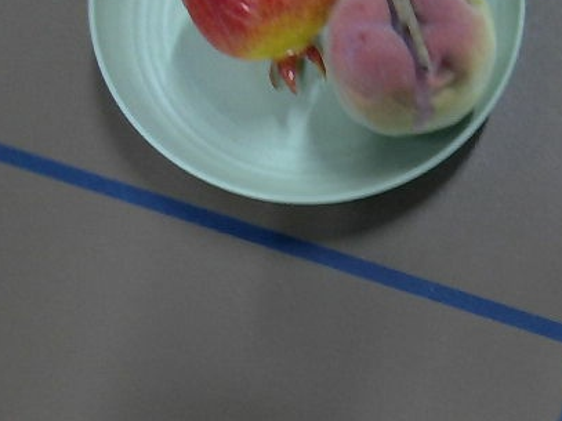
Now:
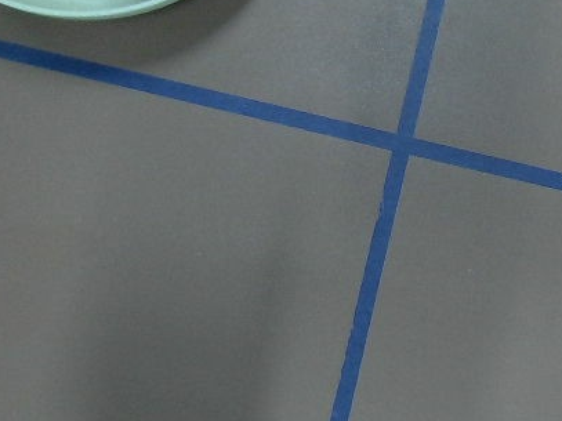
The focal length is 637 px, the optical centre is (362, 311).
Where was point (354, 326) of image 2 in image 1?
out of view
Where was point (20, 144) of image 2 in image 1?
[199, 312]
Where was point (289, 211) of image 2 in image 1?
[469, 404]
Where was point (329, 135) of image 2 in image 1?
[516, 327]
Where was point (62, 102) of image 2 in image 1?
[246, 272]
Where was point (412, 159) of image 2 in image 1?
out of view
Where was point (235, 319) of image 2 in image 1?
out of view
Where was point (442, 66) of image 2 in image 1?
out of view
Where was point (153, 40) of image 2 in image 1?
[343, 215]
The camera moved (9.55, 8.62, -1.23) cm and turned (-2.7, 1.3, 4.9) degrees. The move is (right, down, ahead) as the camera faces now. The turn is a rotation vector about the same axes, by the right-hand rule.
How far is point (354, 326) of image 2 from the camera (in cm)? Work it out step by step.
In image 1: out of view, so can't triangulate
Depth by eye ≈ 36.2 cm
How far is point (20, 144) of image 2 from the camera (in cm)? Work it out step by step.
In image 1: (199, 312)
Lens distortion: small
With the camera's turn undone = (199, 312) rotated by (2.7, -1.3, -4.9) degrees = (183, 297)
Disparity in x = 183 - 20 = 163 px
Pixels from centre = 183 - 362 = -179 px
Depth = (focal length * move right - pixels from centre * move ahead) / disparity = (637 * 9.55 - (-179) * (-1.23)) / 163 = (6083.35 - 220.17) / 163 = 5863.18 / 163 = 36.0 cm
